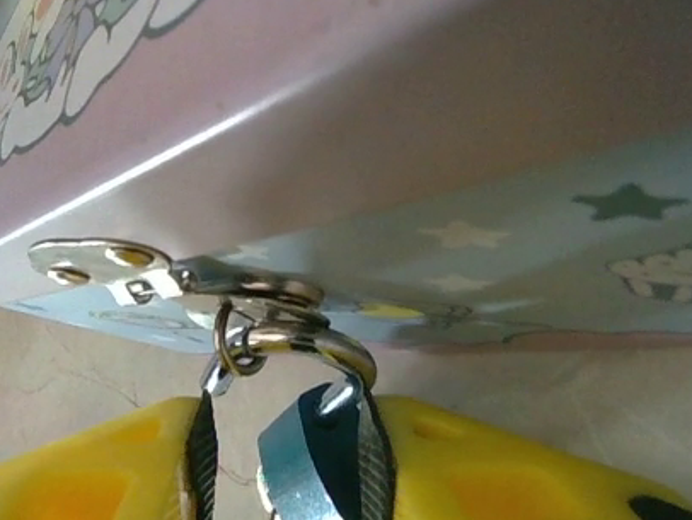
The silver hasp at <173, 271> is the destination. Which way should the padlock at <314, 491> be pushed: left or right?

left

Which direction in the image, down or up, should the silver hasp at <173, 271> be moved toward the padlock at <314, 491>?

down

